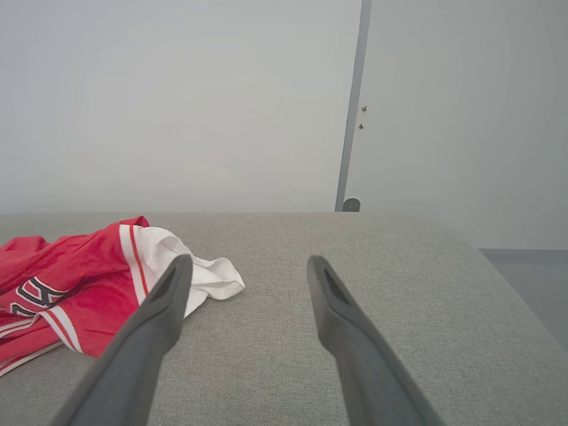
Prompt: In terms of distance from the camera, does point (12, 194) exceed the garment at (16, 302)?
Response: yes

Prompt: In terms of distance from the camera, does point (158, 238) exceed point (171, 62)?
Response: no

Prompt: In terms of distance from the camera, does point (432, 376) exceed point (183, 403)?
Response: yes

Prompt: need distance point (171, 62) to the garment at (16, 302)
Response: approx. 18.7 in

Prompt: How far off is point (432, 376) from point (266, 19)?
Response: approx. 22.3 in

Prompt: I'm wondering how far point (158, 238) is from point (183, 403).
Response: approx. 5.9 in

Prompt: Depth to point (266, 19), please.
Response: approx. 20.1 in

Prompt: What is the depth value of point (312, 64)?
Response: approx. 22.0 in

